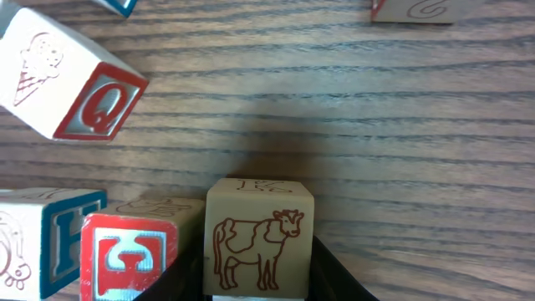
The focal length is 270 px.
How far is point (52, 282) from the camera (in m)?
0.084
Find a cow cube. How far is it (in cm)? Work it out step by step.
Pixel: (260, 242)
Edge pixels: (204, 238), (311, 243)
Apparent size = sqrt((311 - 204)^2 + (243 - 238)^2) = 107 px
Actual size: about 3.0 cm
Distance from the camera = focal length * actual size / apparent size = 270 * 3.0 / 107 = 7.6 cm
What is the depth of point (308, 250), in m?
0.075
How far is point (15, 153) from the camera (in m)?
0.114
